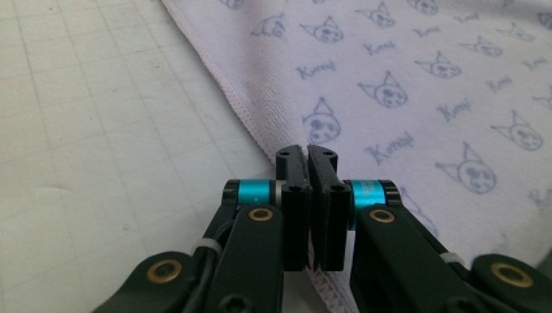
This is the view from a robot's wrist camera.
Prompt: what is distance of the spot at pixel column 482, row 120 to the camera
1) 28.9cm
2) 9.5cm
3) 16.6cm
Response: 3)

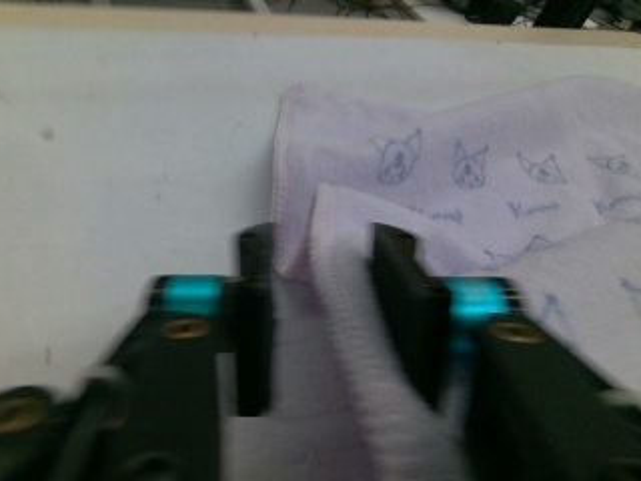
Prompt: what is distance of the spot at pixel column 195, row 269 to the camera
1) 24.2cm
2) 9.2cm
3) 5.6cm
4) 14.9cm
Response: 4)

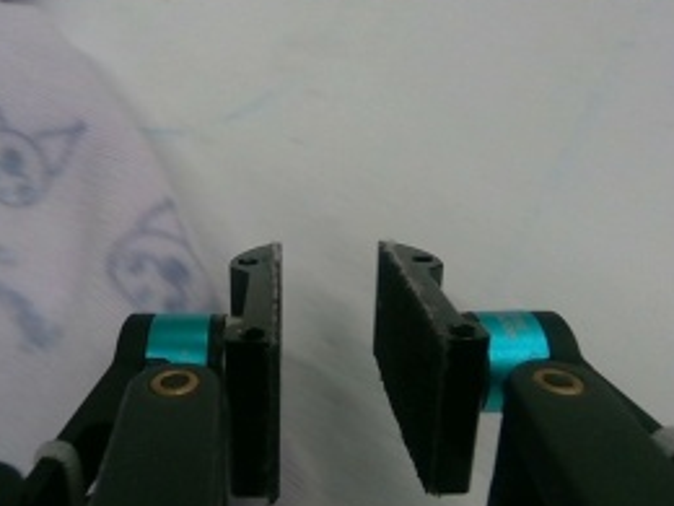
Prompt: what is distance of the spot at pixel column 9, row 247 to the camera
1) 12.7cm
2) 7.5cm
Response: 1)

